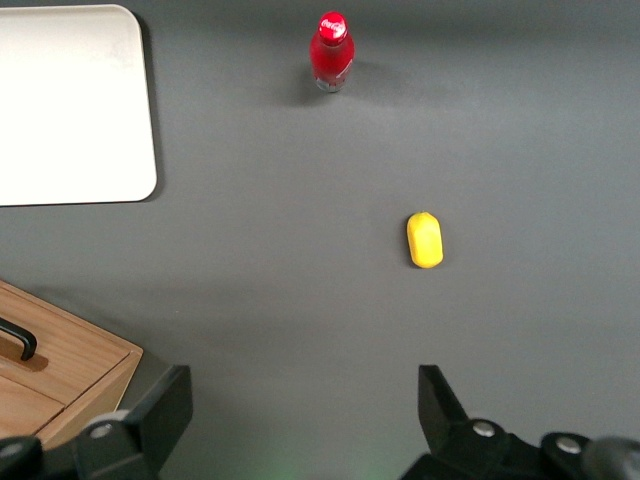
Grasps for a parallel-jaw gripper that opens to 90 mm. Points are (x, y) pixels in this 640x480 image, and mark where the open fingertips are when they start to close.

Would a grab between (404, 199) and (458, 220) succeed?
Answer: No

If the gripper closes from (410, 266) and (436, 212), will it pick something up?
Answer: Yes

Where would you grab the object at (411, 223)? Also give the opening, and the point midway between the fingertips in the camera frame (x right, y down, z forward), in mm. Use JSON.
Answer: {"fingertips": [[400, 242], [443, 235]], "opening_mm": 65, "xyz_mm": [143, -2, 566]}

